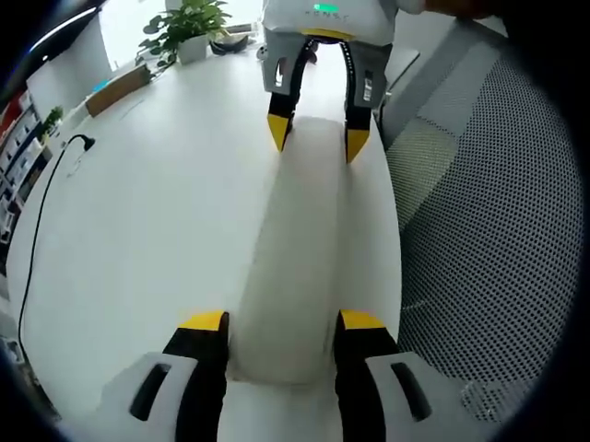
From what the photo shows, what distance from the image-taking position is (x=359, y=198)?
0.565 ft

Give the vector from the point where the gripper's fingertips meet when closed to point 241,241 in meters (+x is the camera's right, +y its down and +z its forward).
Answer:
(-0.034, -0.036, 0.024)

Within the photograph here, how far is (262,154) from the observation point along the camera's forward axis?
0.199 meters

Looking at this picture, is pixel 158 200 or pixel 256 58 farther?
pixel 256 58

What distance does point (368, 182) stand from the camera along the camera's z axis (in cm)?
18.3

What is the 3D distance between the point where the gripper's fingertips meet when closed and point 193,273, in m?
0.072

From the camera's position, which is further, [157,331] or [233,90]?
[233,90]

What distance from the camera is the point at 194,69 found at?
1.515 feet

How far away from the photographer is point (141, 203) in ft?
0.545

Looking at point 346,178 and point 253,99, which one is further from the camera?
point 253,99

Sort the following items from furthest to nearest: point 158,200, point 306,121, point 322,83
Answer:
point 322,83, point 306,121, point 158,200

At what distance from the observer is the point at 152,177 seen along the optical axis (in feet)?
0.608

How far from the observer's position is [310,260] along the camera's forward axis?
4.37 inches

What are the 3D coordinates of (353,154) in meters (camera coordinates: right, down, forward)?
(0.062, -0.066, 0.170)

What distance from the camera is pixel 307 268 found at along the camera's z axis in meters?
0.109

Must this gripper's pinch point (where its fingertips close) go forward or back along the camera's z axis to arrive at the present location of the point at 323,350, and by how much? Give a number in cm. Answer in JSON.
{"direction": "back", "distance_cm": 3.6}

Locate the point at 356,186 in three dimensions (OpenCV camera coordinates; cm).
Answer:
(6.6, -3.6, 17.9)

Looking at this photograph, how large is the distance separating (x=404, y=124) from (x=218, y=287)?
0.305 metres

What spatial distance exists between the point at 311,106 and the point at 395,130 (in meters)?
0.134

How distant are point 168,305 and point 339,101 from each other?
1.188ft

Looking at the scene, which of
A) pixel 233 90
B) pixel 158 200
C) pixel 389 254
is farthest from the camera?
pixel 233 90

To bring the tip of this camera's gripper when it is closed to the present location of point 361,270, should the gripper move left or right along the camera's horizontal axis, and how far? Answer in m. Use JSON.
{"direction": "right", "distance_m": 0.058}

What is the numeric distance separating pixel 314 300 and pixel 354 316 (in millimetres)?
25

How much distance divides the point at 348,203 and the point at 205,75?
0.530m

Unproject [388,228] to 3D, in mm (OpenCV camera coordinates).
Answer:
(89, 5, 157)

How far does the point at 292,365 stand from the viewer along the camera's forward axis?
0.268 ft

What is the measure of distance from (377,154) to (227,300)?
0.220 meters
